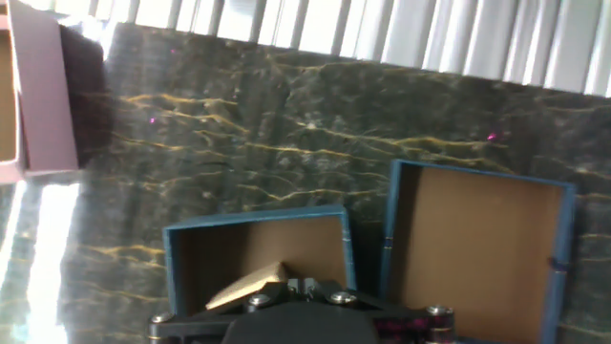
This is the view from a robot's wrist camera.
| depth at the surface at 151,168 | 0.413 meters |
| the surface at 86,280 depth (from camera) | 0.414 meters |
| the surface at 390,290 depth from viewpoint | 0.403 meters |
| the surface at 41,226 camera range | 0.414 meters |
